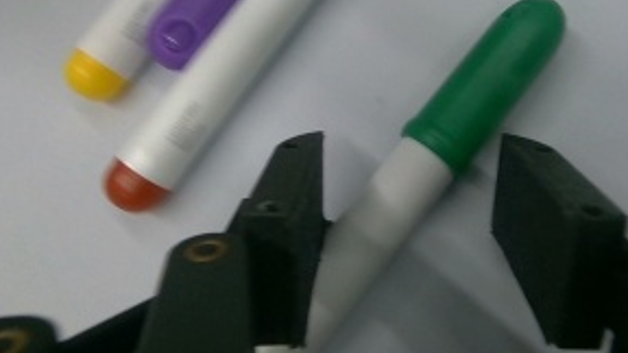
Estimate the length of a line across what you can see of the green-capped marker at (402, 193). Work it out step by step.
True size ≈ 1.4 cm
Edge pixels: (375, 172), (425, 211)
Size in pixels = √((425 − 375)² + (211 − 172)²) = 63 px
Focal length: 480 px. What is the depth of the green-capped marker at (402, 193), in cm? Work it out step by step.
Depth = focal length × true size ÷ size in pixels = 480 × 1.4 ÷ 63 = 10.7 cm
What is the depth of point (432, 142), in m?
0.11
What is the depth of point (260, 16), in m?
0.12
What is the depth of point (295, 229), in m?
0.07
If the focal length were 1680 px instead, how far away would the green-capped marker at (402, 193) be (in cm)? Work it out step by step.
Depth = focal length × true size ÷ size in pixels = 1680 × 1.4 ÷ 63 = 37.3 cm
